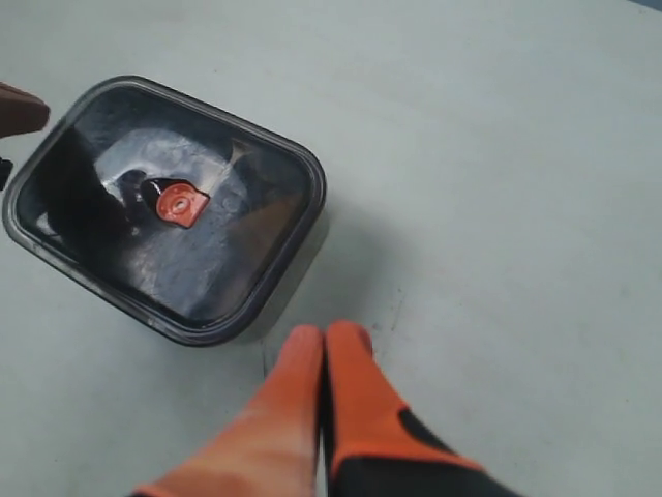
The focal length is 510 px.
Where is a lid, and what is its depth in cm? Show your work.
Pixel: (176, 207)
Endpoints: (105, 299), (218, 109)
Size in the image = √((218 - 105)² + (299 - 109)²) = 221 px
Real size ≈ 15.4 cm
Depth = focal length · real size / size in the image = 510 · 15.4 / 221 = 35.5 cm
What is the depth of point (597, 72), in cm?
40.1
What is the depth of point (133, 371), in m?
0.392
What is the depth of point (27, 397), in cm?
40.4
